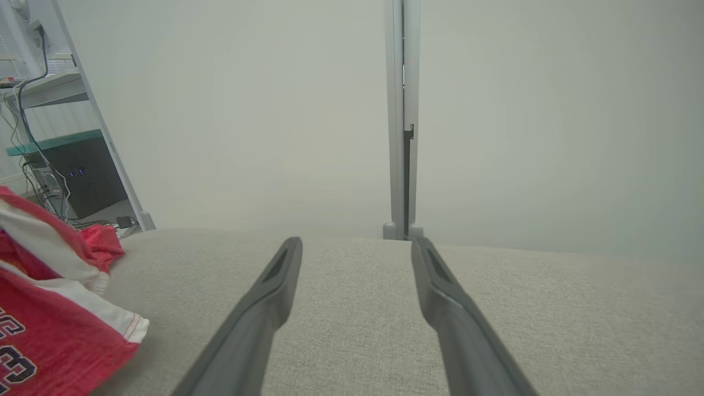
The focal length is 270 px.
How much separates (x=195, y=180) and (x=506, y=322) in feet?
3.190

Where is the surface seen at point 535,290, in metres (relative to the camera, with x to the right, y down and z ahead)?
(0.211, 0.081, 0.305)

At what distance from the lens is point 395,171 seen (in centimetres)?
70.8

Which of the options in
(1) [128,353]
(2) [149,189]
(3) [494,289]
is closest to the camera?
(1) [128,353]

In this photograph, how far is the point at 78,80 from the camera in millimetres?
1080

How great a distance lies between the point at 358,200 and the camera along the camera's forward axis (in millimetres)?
775

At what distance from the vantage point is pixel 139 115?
863 millimetres

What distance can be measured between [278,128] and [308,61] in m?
0.191

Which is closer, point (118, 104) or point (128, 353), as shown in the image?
point (128, 353)

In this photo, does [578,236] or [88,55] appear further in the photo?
[88,55]

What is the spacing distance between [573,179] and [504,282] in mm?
439

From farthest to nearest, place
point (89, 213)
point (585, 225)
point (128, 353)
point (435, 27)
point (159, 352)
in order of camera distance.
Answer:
1. point (89, 213)
2. point (585, 225)
3. point (435, 27)
4. point (159, 352)
5. point (128, 353)

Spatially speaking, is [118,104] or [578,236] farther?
[118,104]

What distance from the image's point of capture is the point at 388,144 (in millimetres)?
680

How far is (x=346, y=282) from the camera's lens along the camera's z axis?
13.47 inches

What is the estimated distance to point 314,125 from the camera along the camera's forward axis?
2.338 ft

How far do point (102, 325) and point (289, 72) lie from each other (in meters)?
0.645

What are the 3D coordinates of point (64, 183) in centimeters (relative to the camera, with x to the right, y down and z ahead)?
(-185.5, -23.7, 169.2)

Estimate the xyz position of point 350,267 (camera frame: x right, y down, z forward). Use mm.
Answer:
(-1, 65, 372)

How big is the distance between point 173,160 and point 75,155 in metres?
1.517

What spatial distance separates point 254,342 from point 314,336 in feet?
0.718

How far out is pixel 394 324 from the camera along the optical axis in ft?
0.893

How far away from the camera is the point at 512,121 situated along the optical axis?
0.577 metres
